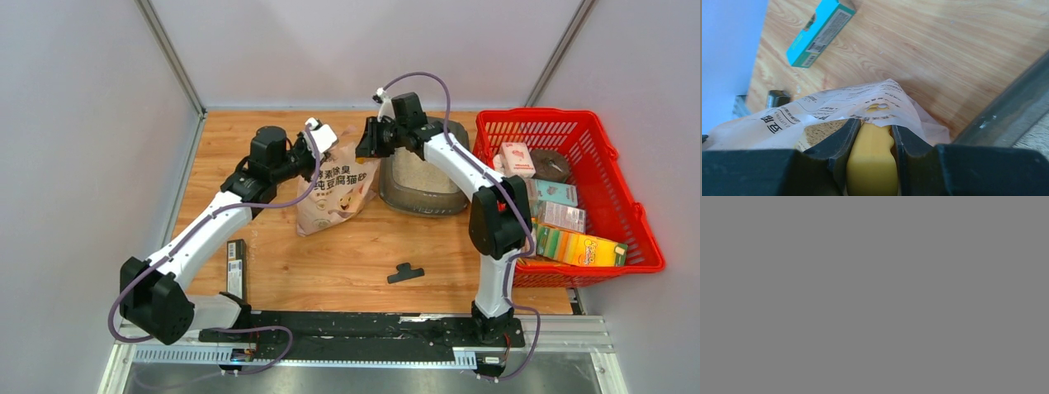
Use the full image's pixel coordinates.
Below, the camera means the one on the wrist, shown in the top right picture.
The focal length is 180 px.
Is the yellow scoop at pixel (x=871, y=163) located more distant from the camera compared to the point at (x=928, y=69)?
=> Nope.
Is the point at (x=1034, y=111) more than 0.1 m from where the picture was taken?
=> Yep.
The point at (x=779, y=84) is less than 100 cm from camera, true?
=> Yep.
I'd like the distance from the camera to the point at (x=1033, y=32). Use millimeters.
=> 213
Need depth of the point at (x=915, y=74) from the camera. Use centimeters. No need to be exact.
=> 30
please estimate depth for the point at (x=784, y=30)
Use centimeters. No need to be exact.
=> 48
